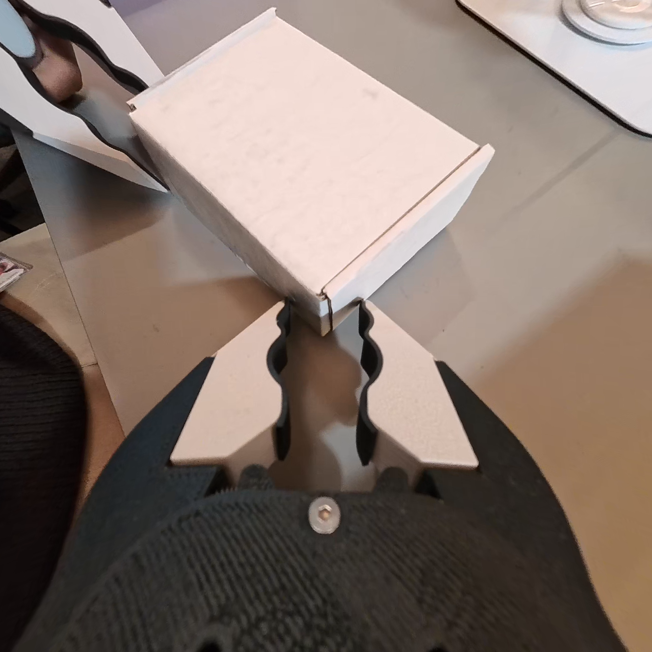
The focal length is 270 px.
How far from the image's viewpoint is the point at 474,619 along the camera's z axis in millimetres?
39

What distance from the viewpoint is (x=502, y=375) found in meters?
0.148

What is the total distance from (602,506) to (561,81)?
287 millimetres

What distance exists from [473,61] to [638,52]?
0.120 m

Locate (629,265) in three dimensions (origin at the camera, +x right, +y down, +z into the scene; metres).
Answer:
(0.181, -0.036, 0.163)

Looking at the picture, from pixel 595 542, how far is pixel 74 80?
400 millimetres

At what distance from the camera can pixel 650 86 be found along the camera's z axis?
0.198m

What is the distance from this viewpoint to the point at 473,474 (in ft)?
0.198

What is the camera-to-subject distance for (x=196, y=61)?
0.146 meters

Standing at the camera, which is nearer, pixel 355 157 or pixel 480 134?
pixel 355 157

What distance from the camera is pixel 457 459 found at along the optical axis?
0.207ft

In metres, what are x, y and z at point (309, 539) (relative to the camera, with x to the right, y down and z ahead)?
(-0.003, 0.036, 0.047)

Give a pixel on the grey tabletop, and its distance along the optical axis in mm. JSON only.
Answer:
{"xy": [529, 282], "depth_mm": 163}

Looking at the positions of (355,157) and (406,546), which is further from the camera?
(355,157)

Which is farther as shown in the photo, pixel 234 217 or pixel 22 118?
pixel 22 118

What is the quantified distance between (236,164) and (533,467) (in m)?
0.155

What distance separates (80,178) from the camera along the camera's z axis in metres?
0.199

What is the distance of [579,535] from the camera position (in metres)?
0.126
